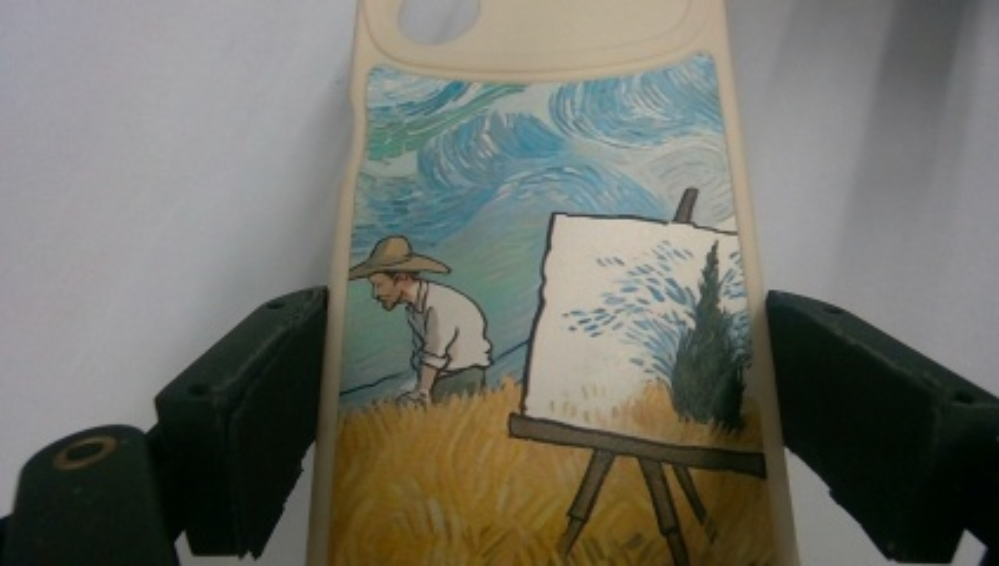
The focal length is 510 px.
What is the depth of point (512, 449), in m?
0.076
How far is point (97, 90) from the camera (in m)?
0.170
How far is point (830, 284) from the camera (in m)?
0.151
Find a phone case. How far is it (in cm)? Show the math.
Position in the image: (550, 428)
Opposite edges: (331, 281), (759, 281)
Size in pixels = 759 − 331 = 428 px
Real size ≈ 7.0 cm
Depth = focal length × real size ÷ size in pixels = 510 × 7.0 ÷ 428 = 8.3 cm
